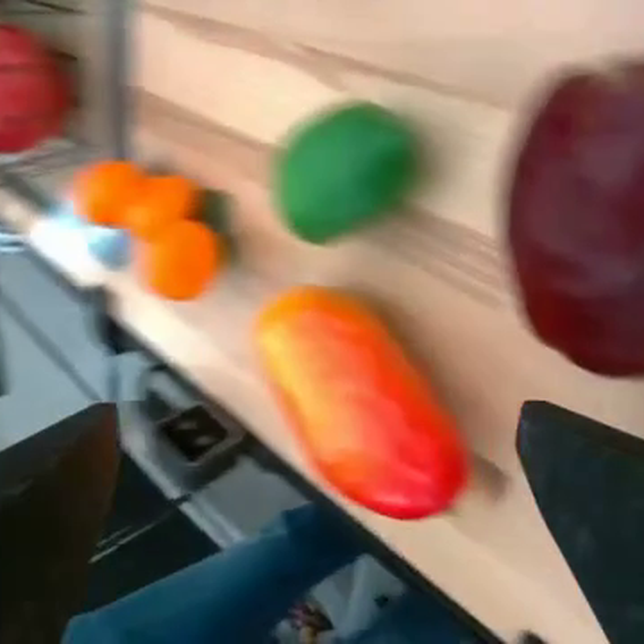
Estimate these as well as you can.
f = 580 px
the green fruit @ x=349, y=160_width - 5.6 cm.
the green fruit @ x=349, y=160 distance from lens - 20.5 cm.
